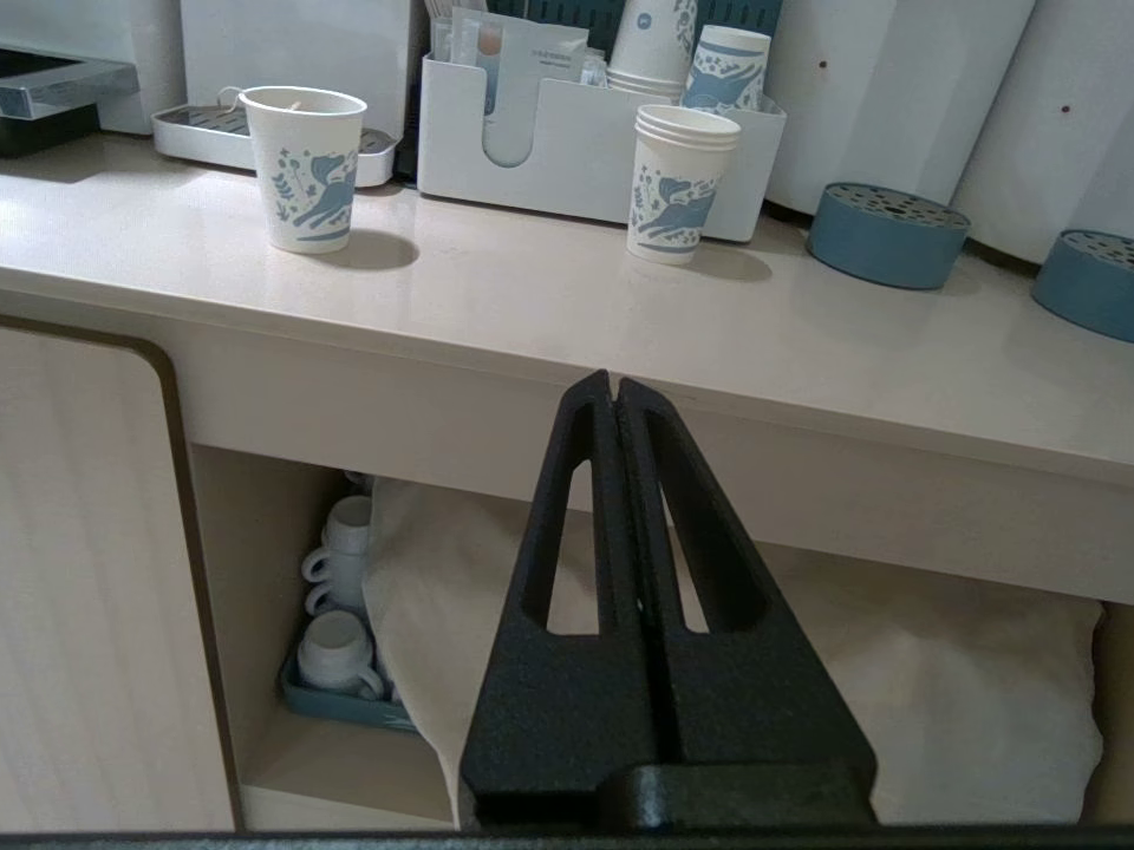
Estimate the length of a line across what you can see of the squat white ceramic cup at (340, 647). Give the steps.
Real size ≈ 7.8 cm
Opposite edges: (340, 612), (340, 692)
Apparent size = 692 - 612 = 80 px
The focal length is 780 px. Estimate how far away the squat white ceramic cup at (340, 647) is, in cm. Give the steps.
Distance = focal length × real size / apparent size = 780 × 7.8 / 80 = 76.0 cm
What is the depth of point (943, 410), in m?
0.448
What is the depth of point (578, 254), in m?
0.578
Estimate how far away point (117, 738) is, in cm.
66.0
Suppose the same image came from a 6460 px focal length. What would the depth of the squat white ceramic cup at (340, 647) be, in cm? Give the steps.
Distance = focal length × real size / apparent size = 6460 × 7.8 / 80 = 629.9 cm
